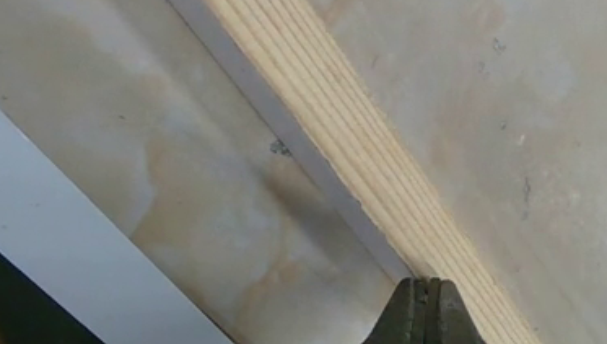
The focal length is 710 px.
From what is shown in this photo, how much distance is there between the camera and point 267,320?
0.508 ft

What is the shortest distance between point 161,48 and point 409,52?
53mm

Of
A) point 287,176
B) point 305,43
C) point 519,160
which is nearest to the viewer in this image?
point 305,43

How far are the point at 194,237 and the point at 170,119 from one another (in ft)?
0.078

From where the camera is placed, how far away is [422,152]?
16.2cm

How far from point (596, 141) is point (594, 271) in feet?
0.129

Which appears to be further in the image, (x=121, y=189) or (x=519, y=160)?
(x=519, y=160)

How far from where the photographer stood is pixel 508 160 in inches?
6.81

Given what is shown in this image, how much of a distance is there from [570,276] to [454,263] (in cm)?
6.3

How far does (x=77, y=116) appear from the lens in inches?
5.22

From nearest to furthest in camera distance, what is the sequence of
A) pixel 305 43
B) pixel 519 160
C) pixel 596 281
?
pixel 305 43 < pixel 519 160 < pixel 596 281

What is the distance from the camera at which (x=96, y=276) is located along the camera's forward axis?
134 mm

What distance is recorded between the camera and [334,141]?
13.3 cm

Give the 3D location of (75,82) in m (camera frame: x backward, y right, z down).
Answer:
(-0.131, -0.039, -0.015)

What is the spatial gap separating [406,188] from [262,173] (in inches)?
1.17

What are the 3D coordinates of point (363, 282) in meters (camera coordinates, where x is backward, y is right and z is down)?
(-0.162, 0.014, 0.026)

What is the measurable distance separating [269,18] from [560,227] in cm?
10.5

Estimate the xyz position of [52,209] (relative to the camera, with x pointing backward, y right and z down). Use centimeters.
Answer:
(-12.9, -4.2, 0.7)

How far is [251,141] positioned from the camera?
14.6 cm

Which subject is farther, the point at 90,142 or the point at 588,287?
the point at 588,287

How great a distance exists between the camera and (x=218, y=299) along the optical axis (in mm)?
149

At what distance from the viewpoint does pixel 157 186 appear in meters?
0.140

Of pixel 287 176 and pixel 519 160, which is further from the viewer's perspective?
pixel 519 160
